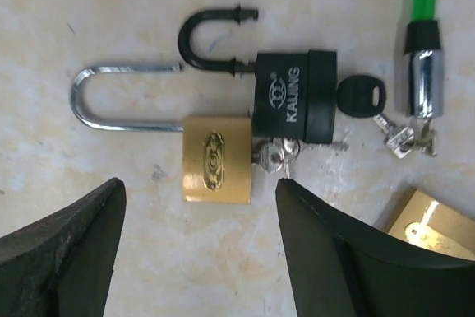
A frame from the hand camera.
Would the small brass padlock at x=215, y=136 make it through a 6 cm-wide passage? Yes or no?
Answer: Yes.
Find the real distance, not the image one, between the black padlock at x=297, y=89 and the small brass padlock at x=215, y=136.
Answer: Somewhere around 5.9 cm.
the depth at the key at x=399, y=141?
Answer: Maybe 22.9 cm.
